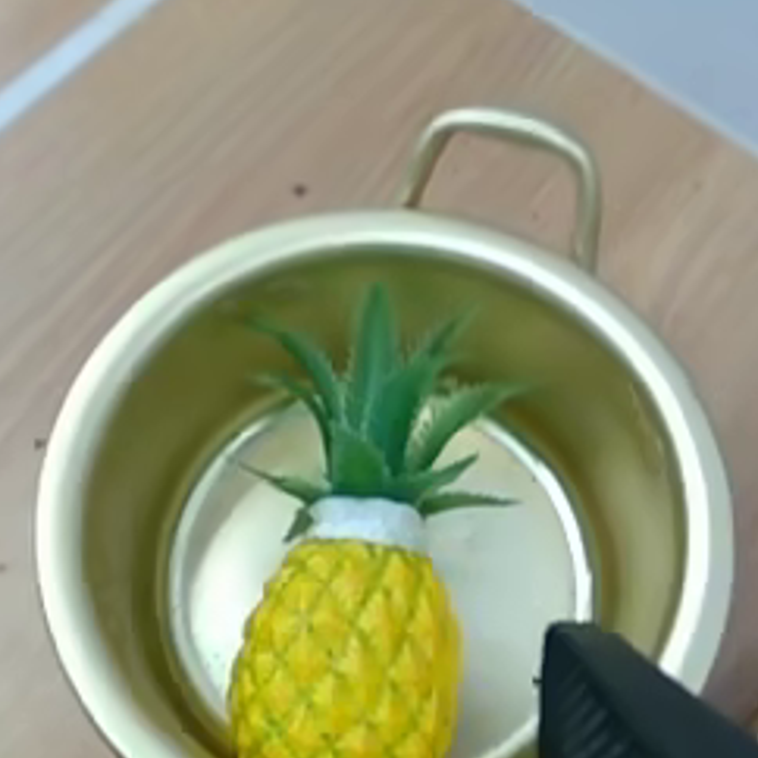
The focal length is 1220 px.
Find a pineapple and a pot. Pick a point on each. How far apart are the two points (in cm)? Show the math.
Pineapple: pixel (342, 690), depth ≈ 27.5 cm
Pot: pixel (155, 534), depth ≈ 33.7 cm
Difference in the image plane ≈ 5.8 cm
Depth difference = 33.7 − 27.5 = 6.2 cm
Distance = √(difference in the image plane² + depth difference²) = √(5.8² + 6.2²) = 8.5 cm
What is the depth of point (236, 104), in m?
0.43
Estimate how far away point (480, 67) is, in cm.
44.0
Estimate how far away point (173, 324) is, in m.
0.31
